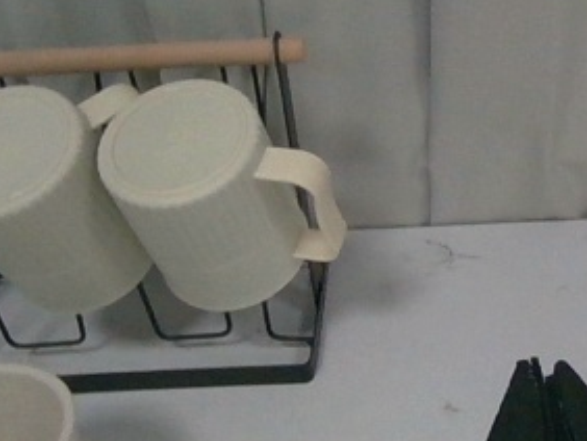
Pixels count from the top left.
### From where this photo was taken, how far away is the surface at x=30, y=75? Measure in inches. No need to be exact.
18 in

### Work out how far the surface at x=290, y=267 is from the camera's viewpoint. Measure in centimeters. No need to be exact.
43 cm

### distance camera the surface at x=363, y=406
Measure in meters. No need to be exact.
0.45 m

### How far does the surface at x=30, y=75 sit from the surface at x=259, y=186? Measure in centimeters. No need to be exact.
15 cm

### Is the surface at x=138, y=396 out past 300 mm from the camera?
Yep

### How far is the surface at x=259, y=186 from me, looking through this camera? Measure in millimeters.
383 mm

